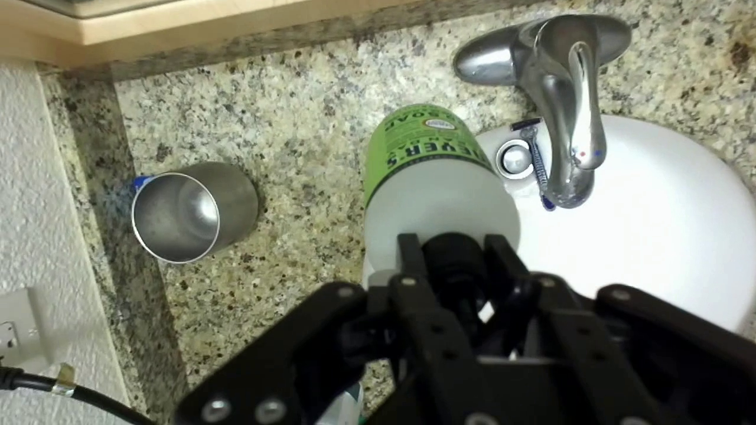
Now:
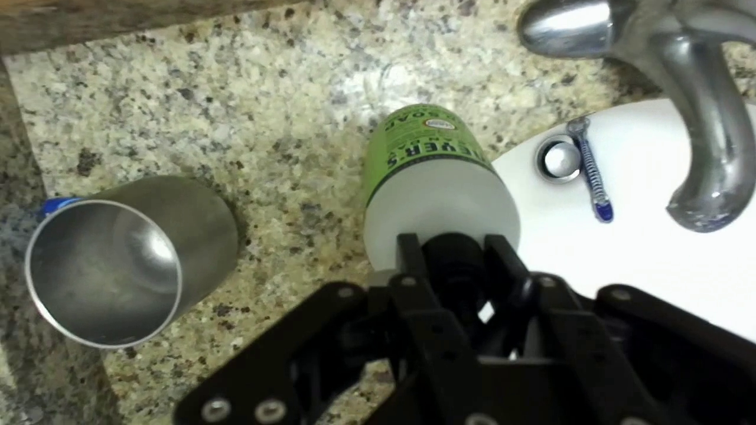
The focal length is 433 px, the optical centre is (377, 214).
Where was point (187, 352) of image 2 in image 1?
[222, 287]
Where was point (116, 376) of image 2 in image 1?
[173, 302]
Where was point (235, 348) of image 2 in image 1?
[255, 286]
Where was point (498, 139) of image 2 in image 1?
hidden
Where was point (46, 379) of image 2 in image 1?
[132, 293]
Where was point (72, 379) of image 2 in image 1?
[146, 298]
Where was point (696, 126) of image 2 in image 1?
[557, 134]
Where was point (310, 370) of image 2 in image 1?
on the gripper
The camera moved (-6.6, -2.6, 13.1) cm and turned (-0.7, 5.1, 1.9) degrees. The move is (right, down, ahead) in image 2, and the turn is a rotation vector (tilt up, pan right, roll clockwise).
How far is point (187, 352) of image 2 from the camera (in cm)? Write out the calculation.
In image 1: (222, 287)
Lens distortion: small
Without the rotation = (222, 287) rotated by (0.7, -5.1, -1.9) degrees = (180, 290)
Disparity in y = 290 − 352 = -62 px
Pixels from centre = 290 − 214 = 76 px
Depth = (focal length × move down − pixels from centre × move ahead) ÷ disparity = (433 × (-2.6) − 76 × 13.1) ÷ (-62) = (-1125.8 − 995.6) ÷ (-62) = -2121.4 ÷ (-62) = 34.2 cm
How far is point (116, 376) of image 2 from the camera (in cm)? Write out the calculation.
In image 1: (173, 302)
Lens distortion: small
Without the rotation = (173, 302) rotated by (0.7, -5.1, -1.9) degrees = (127, 308)
Disparity in y = 308 − 376 = -68 px
Pixels from centre = 308 − 214 = 94 px
Depth = (focal length × move down − pixels from centre × move ahead) ÷ disparity = (433 × (-2.6) − 94 × 13.1) ÷ (-68) = (-1125.8 − 1231.4) ÷ (-68) = -2357.2 ÷ (-68) = 34.7 cm
